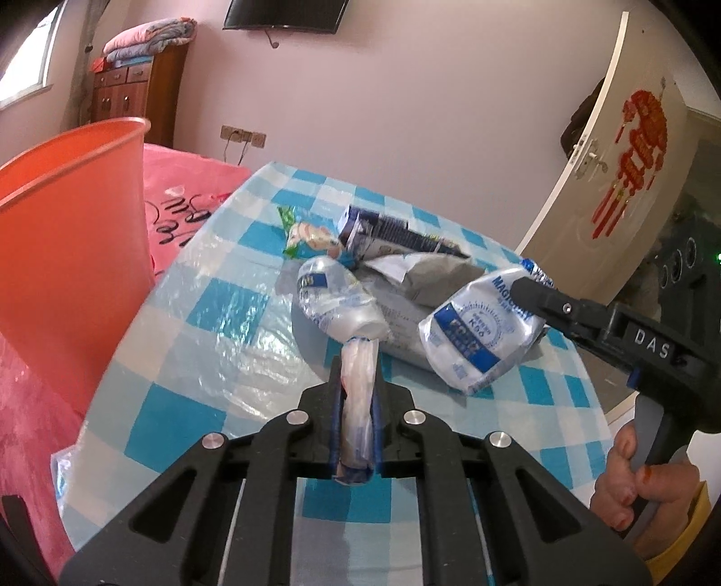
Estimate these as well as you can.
Input: What is the depth value of pixel (250, 110) (mm)? Roughly is fine.
Output: ~1299 mm.
Input: What is the depth value of pixel (349, 194) (mm)? Roughly is fine.
Output: ~445 mm.
Input: What is the depth value of pixel (366, 174) (mm)? Roughly is fine.
Output: ~1441 mm.
Input: What is the depth value of pixel (504, 87) (mm)? Roughly is fine.
Output: ~948 mm.
